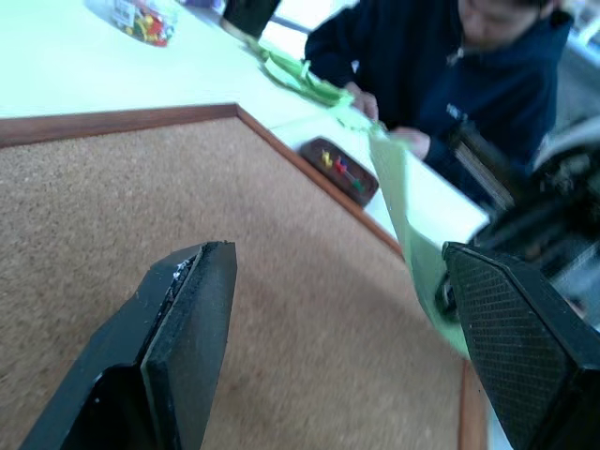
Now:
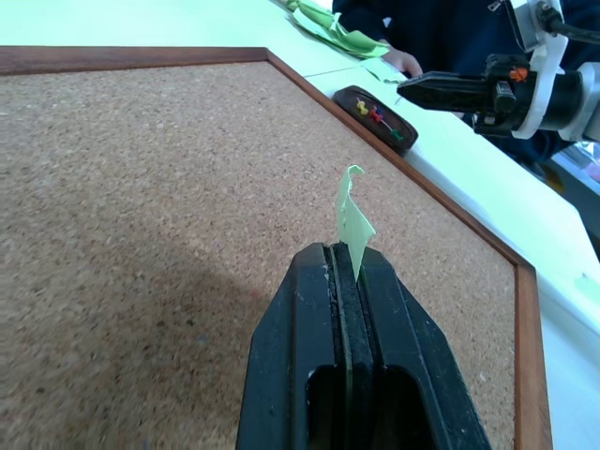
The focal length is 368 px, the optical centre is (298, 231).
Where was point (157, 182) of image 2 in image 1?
[123, 253]
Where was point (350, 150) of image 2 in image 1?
[312, 205]
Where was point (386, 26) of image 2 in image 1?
[355, 70]
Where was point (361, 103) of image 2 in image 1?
[326, 155]
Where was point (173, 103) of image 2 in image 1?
[143, 168]
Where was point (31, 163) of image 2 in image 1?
[0, 243]
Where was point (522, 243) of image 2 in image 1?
hidden
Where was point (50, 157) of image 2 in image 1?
[19, 234]
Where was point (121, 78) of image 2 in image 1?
[93, 145]
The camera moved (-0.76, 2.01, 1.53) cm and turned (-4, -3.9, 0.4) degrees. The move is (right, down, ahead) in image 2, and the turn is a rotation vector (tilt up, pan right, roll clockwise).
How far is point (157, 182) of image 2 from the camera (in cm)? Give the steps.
Same point in image 1: (123, 253)
Lens distortion: small
With the camera's turn undone = (123, 253) rotated by (4, 3.9, -0.4) degrees = (153, 228)
Shift in y = 228 − 182 = 46 px
Pixels from centre = 228 − 231 = -3 px
Depth = (focal length × move down − pixels from centre × move ahead) / shift = (368 × 2.01 − (-3) × 1.53) / 46 = (739.68 − (-4.59)) / 46 = 744.27 / 46 = 16.2 cm
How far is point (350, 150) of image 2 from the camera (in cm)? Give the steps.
Same point in image 1: (312, 205)
Lens distortion: small
With the camera's turn undone = (312, 205) rotated by (4, 3.9, -0.4) degrees = (337, 179)
Shift in y = 179 − 150 = 29 px
Pixels from centre = 179 − 231 = -52 px
Depth = (focal length × move down − pixels from centre × move ahead) / shift = (368 × 2.01 − (-52) × 1.53) / 29 = (739.68 − (-79.56)) / 29 = 819.24 / 29 = 28.2 cm
